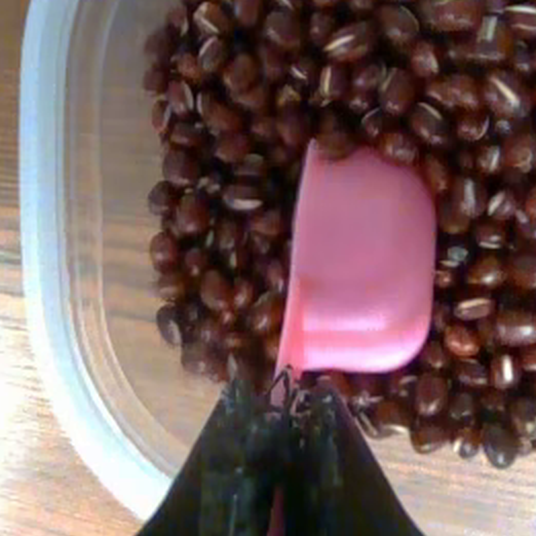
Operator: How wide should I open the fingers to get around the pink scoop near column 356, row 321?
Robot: 2.3 cm.
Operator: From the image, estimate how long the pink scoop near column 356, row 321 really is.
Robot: 3.6 cm.
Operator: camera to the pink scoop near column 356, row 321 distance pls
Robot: 10.8 cm.
